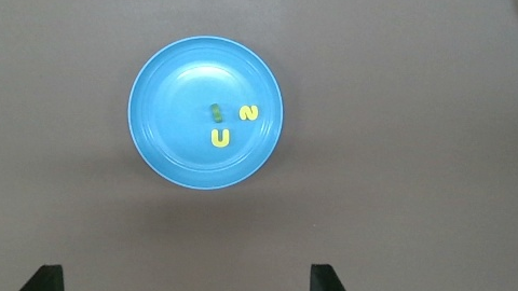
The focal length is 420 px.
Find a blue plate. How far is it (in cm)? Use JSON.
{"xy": [205, 108], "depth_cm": 55.1}
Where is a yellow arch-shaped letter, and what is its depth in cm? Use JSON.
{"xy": [225, 142], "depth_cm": 55.3}
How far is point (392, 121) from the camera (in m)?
0.563
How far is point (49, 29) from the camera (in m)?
0.538
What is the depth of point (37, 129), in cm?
55.3
